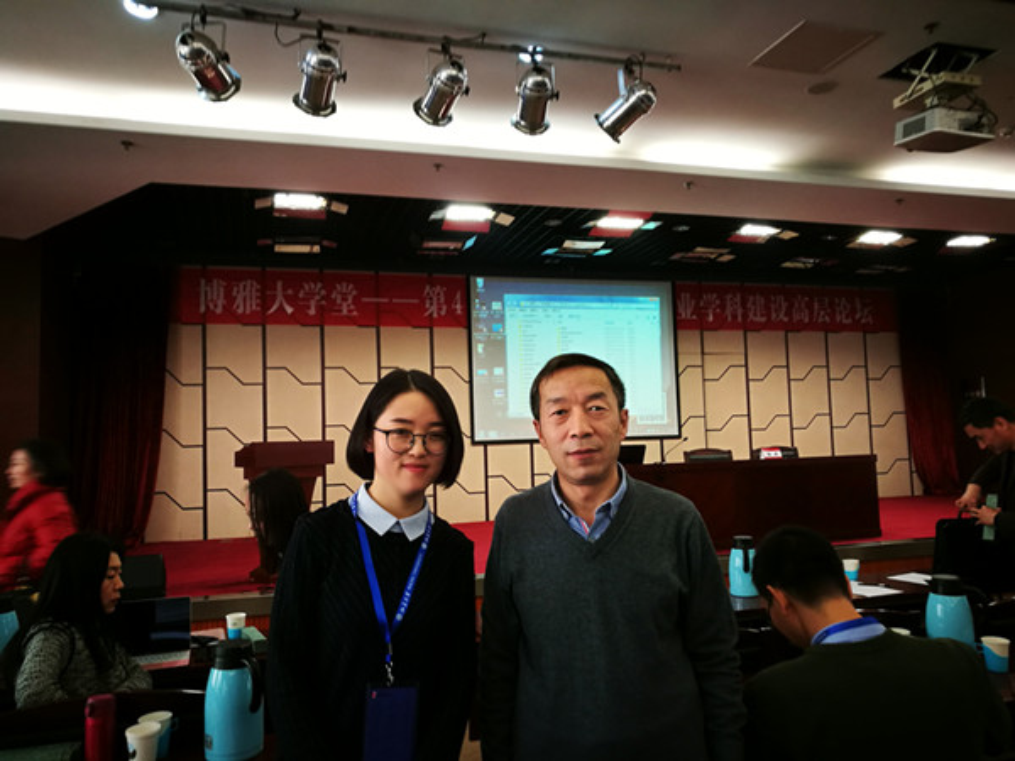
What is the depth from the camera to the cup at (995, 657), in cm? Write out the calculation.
Edge pixels: (995, 636), (995, 673)
Real span parallel to the image plane ~ 11.4 cm
Apparent span = 673 - 636 = 37 px
Focal length ~ 790 px
Depth = focal length * real span / apparent span = 790 * 11.4 / 37 = 243.4 cm
